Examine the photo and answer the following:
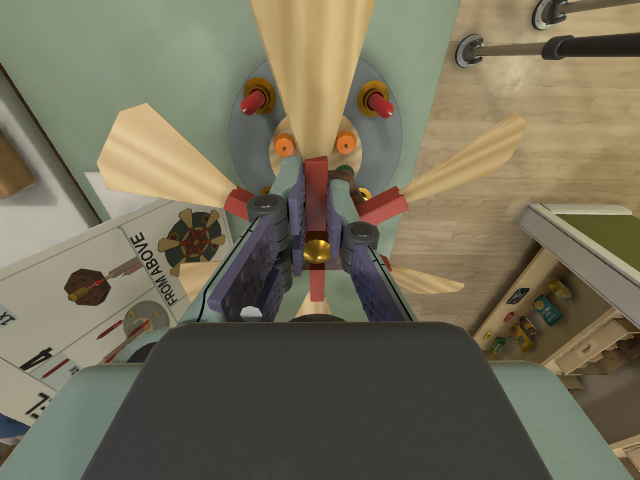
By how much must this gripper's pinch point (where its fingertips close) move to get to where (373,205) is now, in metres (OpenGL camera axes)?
(0.038, 0.006, -0.030)

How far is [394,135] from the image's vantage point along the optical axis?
0.313 metres

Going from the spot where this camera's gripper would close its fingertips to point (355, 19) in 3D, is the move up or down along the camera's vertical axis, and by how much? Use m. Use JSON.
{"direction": "up", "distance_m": 0.074}

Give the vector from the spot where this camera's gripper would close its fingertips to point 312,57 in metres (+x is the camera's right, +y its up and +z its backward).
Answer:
(-0.001, 0.057, 0.033)

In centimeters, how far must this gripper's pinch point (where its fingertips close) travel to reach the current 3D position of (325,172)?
2.0

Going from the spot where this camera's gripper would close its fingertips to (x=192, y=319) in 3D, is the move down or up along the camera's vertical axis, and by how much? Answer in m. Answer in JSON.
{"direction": "down", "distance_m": 0.036}

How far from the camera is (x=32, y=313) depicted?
22.6cm

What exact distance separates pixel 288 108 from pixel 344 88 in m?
0.030

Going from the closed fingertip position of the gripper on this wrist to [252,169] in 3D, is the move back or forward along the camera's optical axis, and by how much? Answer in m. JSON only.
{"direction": "forward", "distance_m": 0.207}

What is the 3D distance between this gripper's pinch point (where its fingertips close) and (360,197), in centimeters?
5.0

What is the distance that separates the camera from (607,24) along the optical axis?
2.761 ft

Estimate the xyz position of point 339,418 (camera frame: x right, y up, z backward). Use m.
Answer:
(0.001, -0.013, -0.017)

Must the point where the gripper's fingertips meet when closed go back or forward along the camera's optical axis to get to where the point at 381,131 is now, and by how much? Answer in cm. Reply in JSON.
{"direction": "forward", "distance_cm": 17.9}

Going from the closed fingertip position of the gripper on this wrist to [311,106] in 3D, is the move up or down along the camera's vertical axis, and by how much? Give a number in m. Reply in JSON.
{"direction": "up", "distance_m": 0.043}

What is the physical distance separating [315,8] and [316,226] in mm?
95

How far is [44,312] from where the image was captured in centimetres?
23.4

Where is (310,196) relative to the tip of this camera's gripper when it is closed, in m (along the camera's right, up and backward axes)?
(-0.003, 0.006, 0.000)

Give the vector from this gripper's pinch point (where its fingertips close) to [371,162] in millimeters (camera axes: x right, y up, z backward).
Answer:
(74, 90, -203)

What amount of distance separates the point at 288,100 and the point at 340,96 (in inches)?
1.06

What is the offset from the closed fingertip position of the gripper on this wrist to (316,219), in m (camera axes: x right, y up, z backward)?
(0.000, -0.005, -0.010)
